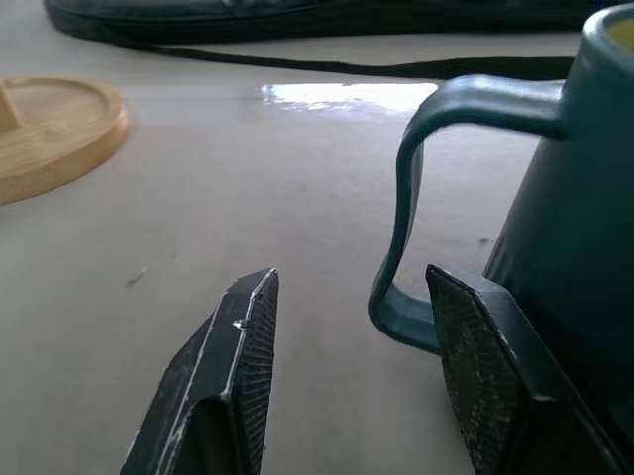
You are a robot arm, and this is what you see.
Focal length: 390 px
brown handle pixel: not in the image
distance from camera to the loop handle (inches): 3.3
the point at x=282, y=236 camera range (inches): 6.3
